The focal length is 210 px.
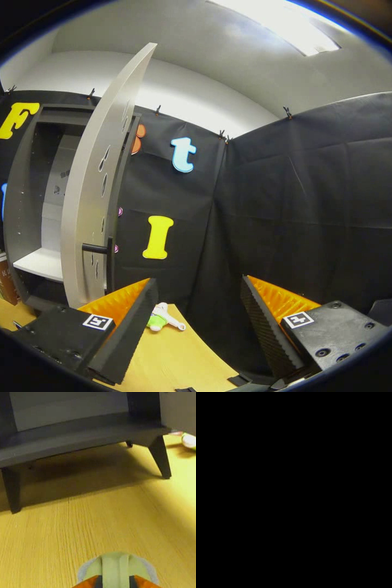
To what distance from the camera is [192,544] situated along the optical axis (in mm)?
247

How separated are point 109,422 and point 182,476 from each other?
0.217m

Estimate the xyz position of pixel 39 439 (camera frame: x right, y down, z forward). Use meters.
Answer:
(-0.123, -0.118, 0.396)

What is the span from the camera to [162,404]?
0.315 meters

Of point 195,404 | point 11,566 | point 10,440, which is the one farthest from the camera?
point 10,440

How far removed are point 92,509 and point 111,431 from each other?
6.40 inches

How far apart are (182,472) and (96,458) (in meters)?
0.253

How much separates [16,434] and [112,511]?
368 mm

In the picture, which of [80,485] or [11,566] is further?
[80,485]

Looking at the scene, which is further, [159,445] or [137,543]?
[159,445]

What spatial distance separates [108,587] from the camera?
11.7cm

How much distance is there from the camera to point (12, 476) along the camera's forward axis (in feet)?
1.259

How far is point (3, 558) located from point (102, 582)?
0.227 metres

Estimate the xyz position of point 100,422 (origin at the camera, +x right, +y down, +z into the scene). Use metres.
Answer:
(0.004, -0.183, 0.453)

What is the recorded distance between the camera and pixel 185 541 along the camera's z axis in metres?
0.255

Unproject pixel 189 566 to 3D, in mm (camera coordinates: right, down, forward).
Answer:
(112, 111, 217)

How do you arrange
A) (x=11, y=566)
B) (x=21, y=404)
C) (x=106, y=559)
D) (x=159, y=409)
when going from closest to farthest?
(x=106, y=559) → (x=11, y=566) → (x=159, y=409) → (x=21, y=404)

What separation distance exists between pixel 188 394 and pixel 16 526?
0.382 m

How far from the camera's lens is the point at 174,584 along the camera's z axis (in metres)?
0.200

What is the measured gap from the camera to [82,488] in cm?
43.4

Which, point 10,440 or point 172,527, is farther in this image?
point 10,440

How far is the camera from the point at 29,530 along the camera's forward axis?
33.6 centimetres

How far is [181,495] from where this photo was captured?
352 mm
